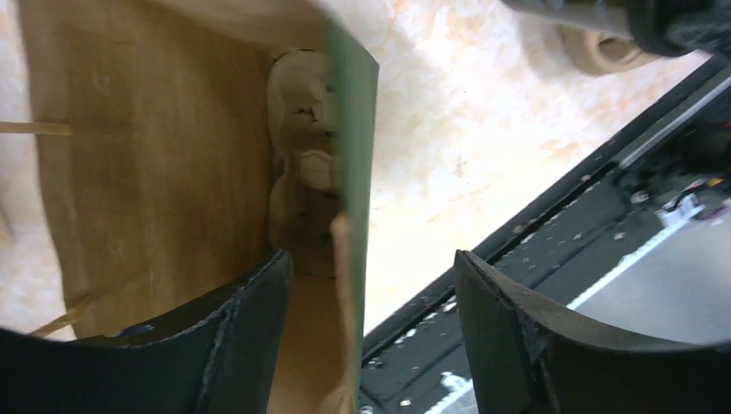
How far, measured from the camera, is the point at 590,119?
434 mm

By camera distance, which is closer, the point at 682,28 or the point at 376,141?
the point at 682,28

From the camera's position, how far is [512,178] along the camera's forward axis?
1.449 ft

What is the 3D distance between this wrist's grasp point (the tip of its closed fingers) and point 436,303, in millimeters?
352

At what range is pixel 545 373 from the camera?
7.2cm

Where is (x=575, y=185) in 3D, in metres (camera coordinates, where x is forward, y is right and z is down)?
(0.457, 0.252, -0.026)

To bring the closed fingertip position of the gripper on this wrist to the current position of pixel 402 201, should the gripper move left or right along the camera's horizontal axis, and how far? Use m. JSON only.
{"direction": "right", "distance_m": 0.036}

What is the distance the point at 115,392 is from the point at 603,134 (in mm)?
512

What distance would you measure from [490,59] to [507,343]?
378mm

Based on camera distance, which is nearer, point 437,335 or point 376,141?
point 376,141

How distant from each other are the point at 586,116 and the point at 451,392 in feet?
1.285

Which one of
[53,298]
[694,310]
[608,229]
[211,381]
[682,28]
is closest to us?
[211,381]

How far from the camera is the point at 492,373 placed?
0.105 metres

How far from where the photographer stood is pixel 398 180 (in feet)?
1.396

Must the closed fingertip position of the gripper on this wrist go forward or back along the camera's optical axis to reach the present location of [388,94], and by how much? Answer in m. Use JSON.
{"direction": "forward", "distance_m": 0.250}

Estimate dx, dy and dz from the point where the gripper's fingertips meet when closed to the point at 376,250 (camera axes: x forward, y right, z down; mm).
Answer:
(295, 6, 32)

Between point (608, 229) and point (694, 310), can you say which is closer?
point (608, 229)

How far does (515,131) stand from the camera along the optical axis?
42.7 cm

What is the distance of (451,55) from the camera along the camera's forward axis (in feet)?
1.299

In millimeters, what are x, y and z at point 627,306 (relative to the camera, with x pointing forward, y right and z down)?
(502, 349, 135)

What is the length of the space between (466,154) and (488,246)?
0.393 feet

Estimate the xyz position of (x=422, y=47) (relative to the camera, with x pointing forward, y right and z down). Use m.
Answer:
(0.391, 0.054, -0.167)

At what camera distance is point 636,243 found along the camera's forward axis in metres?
0.477

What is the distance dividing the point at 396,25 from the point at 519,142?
0.623ft

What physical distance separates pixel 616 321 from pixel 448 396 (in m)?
0.252

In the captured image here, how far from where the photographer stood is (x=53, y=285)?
1.339ft

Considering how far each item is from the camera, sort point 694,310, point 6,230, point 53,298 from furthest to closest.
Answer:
point 694,310 > point 53,298 > point 6,230
